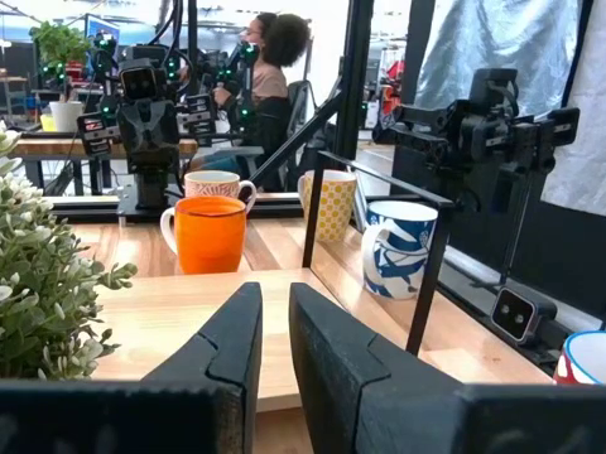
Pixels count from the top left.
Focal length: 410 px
Question: In the camera image, with column numbers increasing rightward, does the red-and-white patterned mug @ (602, 353) have a larger or smaller column number than the gripper?
Answer: larger

Question: Using the usual image convention with the origin at the top-left corner, which has a greater row index: the white handle @ (168, 215) or the red-and-white patterned mug @ (602, 353)?
Answer: the red-and-white patterned mug

Question: Where, left or right, would the red-and-white patterned mug @ (602, 353) be in a top-bottom flipped copy of the picture?
Answer: right

Question: If rows were numbered upward starting from the bottom edge, which of the white handle @ (168, 215) or the red-and-white patterned mug @ (602, 353) would be in a higher-numbered row?
Answer: the white handle

Question: Seen from the wrist camera, if the white handle @ (168, 215) were carried over to a box held by the gripper, which way would the white handle @ (168, 215) move, right or left?
Answer: right

Question: Suppose a lens blur is added that grows stronger with distance from the camera. Which of the red-and-white patterned mug @ (602, 353) or the white handle @ (168, 215) would be more blurred?
Answer: the white handle

